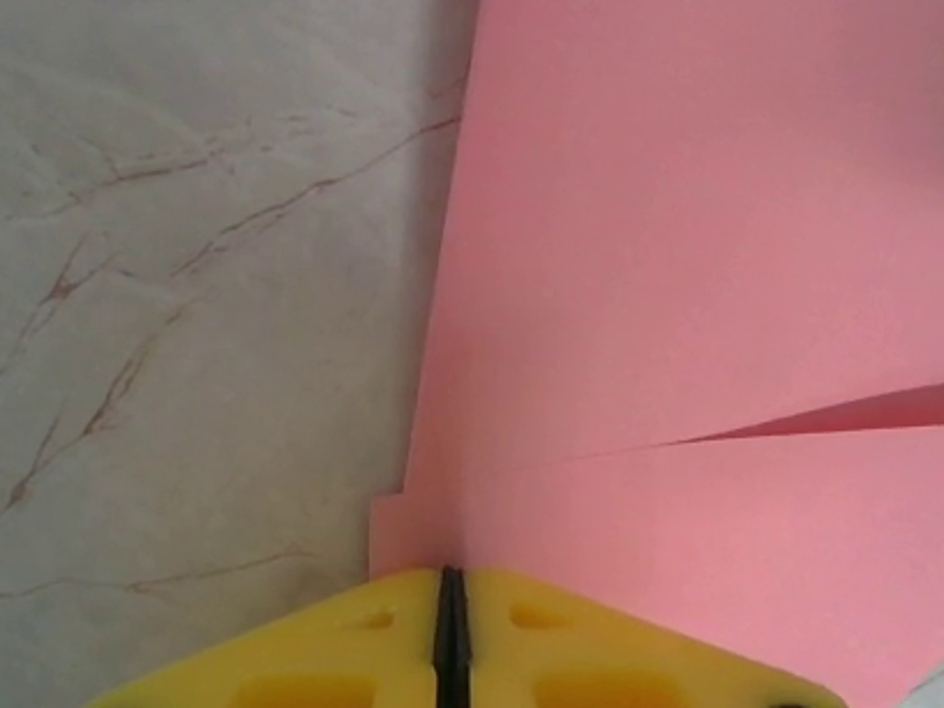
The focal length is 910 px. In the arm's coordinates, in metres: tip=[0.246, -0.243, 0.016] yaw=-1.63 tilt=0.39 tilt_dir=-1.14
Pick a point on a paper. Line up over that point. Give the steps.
Paper: at (804, 178)
Going straight down, the gripper lands at: (448, 610)
Gap right in the image ≈ 0.038 m
Gap up in the image ≈ 0.043 m
Image right, in the arm's axes = (cos(yaw), sin(yaw)) = (cos(-1.63), sin(-1.63)) = (-0.059, -0.998)
Image up, in the arm's axes = (-sin(yaw), cos(yaw)) = (0.998, -0.059)
Move = gap right × image right + gap up × image up = 0.038 × (-0.059, -0.998) + 0.043 × (0.998, -0.059) = (0.041, -0.040) m
New position = tip + move = (0.246, -0.243) + (0.041, -0.040) = (0.287, -0.283) m
Distance to move = √(0.041² + (-0.040)²) = 0.057 m
Lined up already (within 0.02 m)? 0.057 ≥ 0.02, so no
